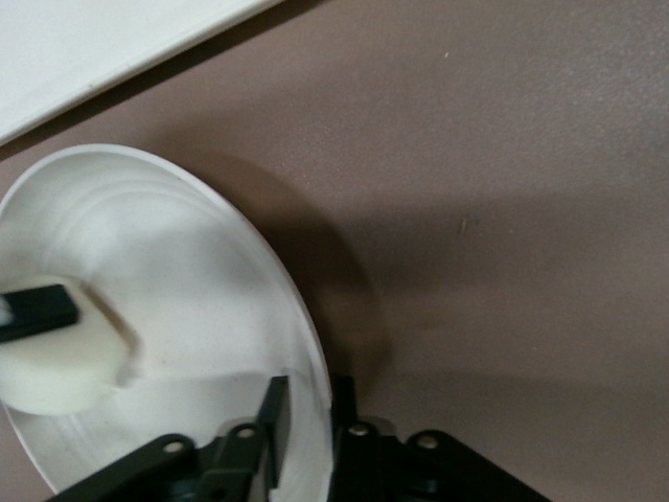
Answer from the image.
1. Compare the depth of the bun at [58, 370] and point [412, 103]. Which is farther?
The bun at [58, 370] is the farther one.
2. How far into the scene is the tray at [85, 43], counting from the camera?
I'd estimate 169 millimeters.
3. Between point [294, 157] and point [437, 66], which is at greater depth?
Point [294, 157], it's more distant.
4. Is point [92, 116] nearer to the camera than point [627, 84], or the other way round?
That's point [627, 84].
